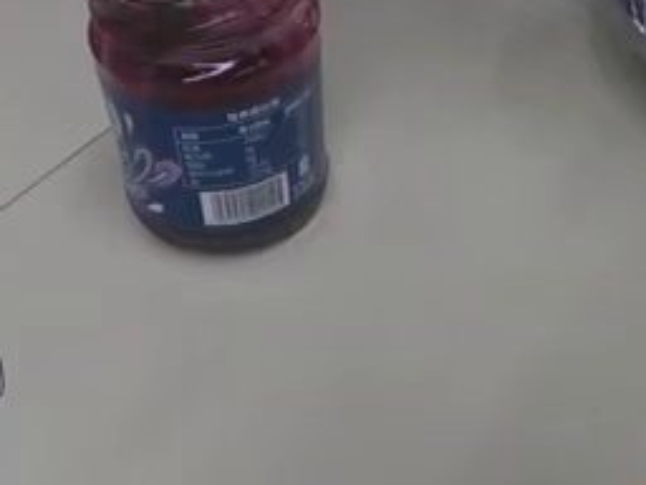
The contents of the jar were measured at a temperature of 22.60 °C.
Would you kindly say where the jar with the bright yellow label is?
The jar is at the upper left of the photo, but its label is dark blue rather than bright yellow.
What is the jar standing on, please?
The jar is standing on a plain grey surface.
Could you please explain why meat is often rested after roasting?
Resting lets the juices settle back through the meat, so less is lost when it is carved.
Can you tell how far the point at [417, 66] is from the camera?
32.6 cm
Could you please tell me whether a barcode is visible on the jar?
Yes, a barcode is visible on the jar.
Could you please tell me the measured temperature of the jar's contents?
The jar's contents were measured at 22.60 °C.
